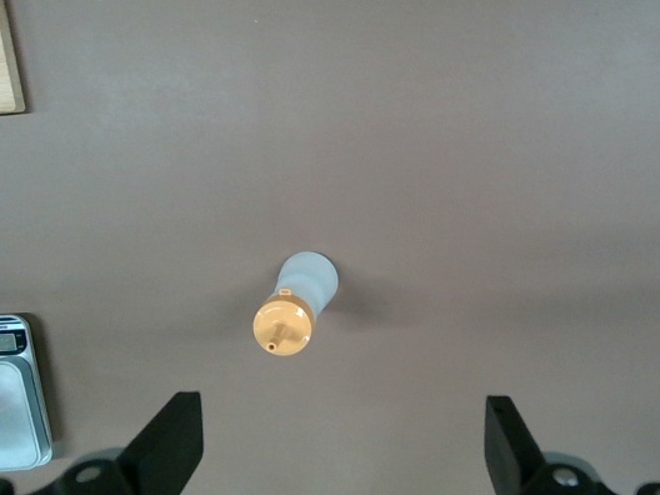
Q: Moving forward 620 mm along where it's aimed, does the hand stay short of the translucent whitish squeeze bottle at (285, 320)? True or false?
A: false
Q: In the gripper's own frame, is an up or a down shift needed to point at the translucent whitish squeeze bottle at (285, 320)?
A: down
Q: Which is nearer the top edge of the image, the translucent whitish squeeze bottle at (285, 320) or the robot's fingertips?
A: the translucent whitish squeeze bottle at (285, 320)
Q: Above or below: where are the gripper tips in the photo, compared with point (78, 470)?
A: above
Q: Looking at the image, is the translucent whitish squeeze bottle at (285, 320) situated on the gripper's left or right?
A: left
